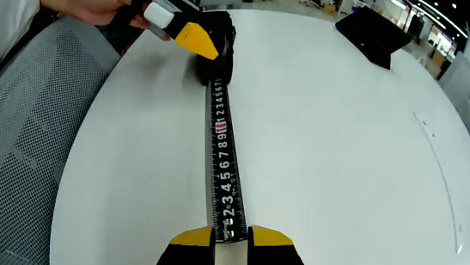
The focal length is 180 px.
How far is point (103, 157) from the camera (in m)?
0.167
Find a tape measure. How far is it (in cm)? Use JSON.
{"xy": [228, 209], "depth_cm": 12.3}
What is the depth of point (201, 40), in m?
0.177
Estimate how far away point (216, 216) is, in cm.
12.1
